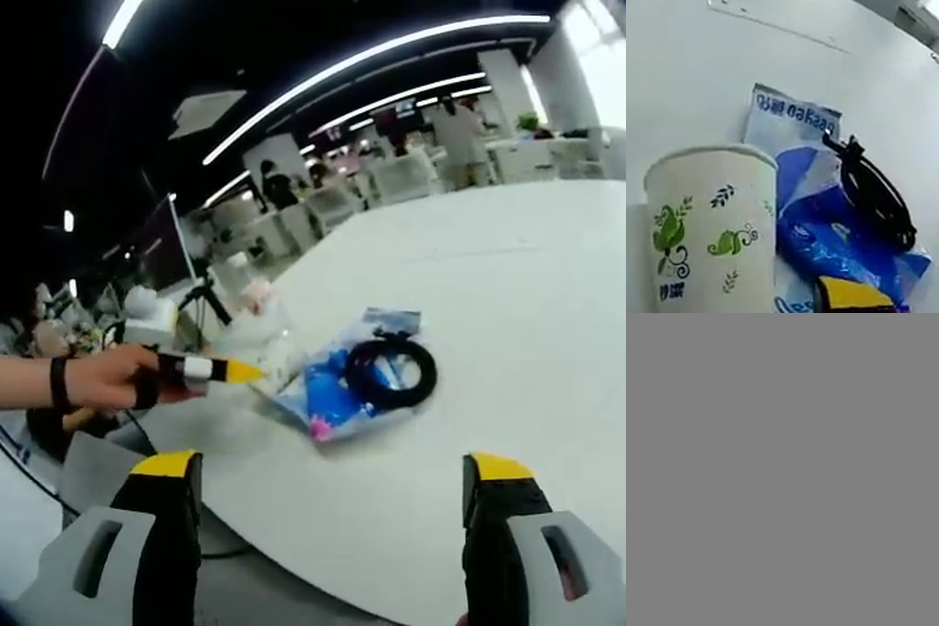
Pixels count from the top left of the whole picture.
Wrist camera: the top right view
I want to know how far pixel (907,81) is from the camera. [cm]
68.3 cm
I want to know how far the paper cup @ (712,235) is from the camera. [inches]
4.3 in
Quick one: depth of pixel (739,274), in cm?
10.8 cm
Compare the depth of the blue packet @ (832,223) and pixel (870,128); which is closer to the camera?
the blue packet @ (832,223)
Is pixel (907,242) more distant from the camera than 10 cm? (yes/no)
yes
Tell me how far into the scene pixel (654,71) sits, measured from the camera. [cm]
25.7 cm
